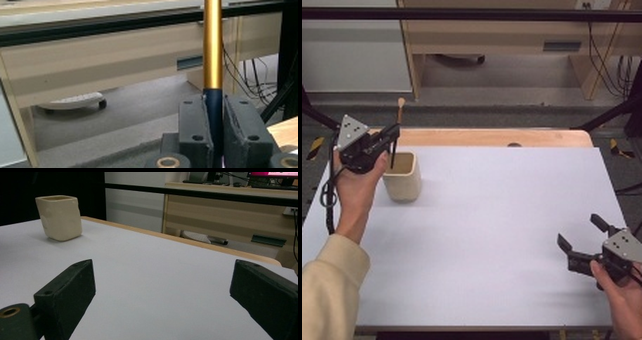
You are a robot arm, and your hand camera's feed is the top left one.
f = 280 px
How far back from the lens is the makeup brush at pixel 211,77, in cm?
9.4 centimetres
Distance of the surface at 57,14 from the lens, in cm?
118.6 centimetres
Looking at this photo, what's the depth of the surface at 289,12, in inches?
51.5 inches
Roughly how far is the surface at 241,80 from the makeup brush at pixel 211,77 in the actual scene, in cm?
176.4 centimetres
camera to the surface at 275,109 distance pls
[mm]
1457 millimetres
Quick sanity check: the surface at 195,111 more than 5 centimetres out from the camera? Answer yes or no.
yes
